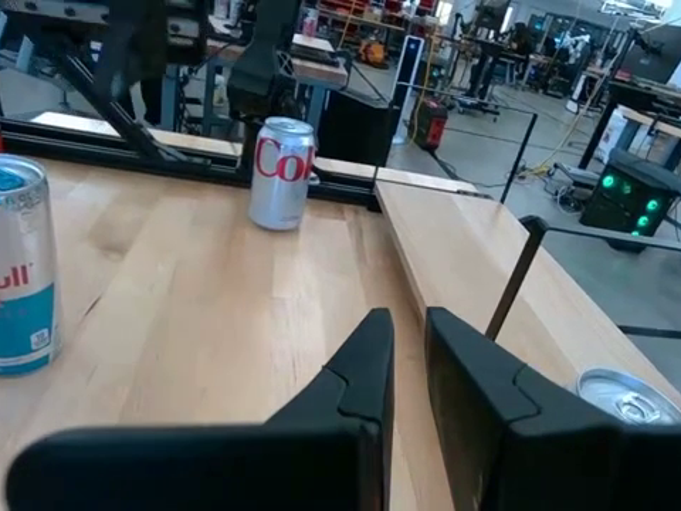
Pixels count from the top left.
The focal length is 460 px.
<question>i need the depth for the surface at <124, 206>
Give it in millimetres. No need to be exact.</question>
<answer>537 mm</answer>
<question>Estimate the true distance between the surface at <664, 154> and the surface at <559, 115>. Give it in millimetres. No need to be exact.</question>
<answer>1274 mm</answer>
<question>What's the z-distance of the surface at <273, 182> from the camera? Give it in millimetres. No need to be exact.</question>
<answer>523 mm</answer>
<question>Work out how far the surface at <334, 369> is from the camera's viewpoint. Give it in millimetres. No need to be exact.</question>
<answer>75 mm</answer>
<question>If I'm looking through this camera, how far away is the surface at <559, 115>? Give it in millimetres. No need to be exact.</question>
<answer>4380 mm</answer>
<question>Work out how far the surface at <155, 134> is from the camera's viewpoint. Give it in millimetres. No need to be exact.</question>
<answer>754 mm</answer>
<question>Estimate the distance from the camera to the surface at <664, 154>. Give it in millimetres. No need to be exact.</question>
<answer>3291 mm</answer>
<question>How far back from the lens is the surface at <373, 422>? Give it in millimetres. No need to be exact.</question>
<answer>60 mm</answer>
